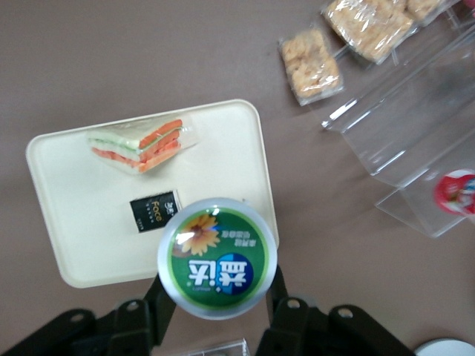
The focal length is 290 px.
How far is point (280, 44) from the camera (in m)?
0.43
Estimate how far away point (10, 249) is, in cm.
49.4
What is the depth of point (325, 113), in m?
0.45
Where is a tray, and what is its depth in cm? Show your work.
Location: (84, 194)
Endpoints: (44, 215), (268, 174)
Span in pixels = sqrt((268 - 44)^2 + (215 - 174)^2) = 228 px
Real span ≈ 38.6 cm
Depth = focal length * real span / span in pixels = 290 * 38.6 / 228 = 49.1 cm
